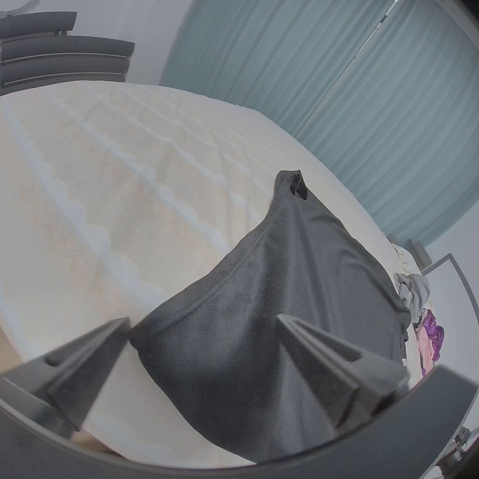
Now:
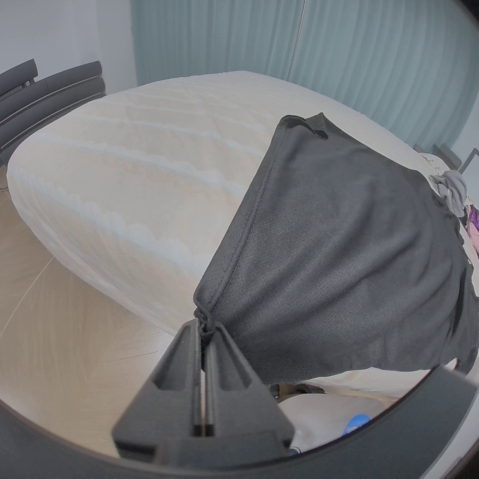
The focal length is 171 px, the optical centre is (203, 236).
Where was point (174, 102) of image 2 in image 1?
[149, 115]
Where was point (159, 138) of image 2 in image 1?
[85, 157]
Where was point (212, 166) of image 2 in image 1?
[109, 221]
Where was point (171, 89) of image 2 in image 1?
[164, 100]
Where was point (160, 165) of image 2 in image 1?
[54, 197]
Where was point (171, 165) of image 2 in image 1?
[64, 203]
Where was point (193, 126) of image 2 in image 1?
[136, 153]
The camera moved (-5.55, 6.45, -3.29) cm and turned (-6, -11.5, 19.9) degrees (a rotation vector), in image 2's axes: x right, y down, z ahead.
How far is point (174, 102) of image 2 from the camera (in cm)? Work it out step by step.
Same point in image 1: (149, 115)
Lens distortion: too large to triangulate
Depth ≈ 27.7 cm
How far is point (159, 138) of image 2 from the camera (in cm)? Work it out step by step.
Same point in image 1: (85, 157)
Lens distortion: too large to triangulate
Depth ≈ 18.6 cm
